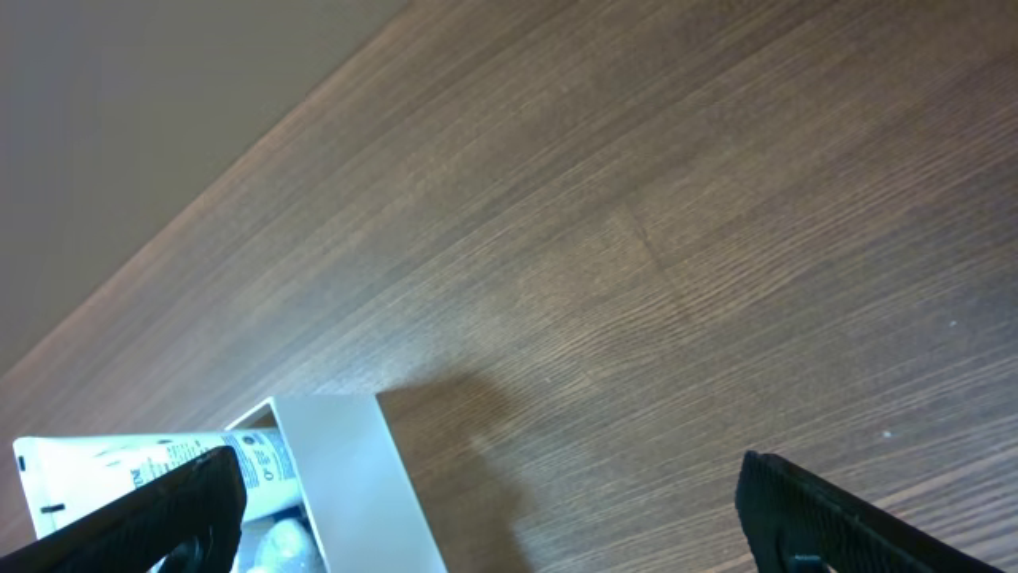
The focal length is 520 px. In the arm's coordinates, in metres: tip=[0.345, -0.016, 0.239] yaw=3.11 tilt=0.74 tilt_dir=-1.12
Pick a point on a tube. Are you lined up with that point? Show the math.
Tube: pixel (80, 471)
Where the gripper would land if lowered straight down: (665, 419)
Error right in the image ≈ -0.238 m
Error up in the image ≈ -0.022 m
Image right, in the arm's axes = (cos(yaw), sin(yaw)) = (cos(3.11), sin(3.11)) = (-1.000, 0.032)
Image up, in the arm's axes = (-sin(yaw), cos(yaw)) = (-0.032, -1.000)
Move = error right * image right + error up * image up = -0.238 * (-1.000, 0.032) + (-0.022) * (-0.032, -1.000) = (0.239, 0.014) m
Target = tip + move = (0.345, -0.016) + (0.239, 0.014) = (0.584, -0.002) m
Distance to move = sqrt(0.239^2 + 0.014^2) = 0.239 m
Lined up (within 0.02 m)? 0.239 >= 0.02, so no
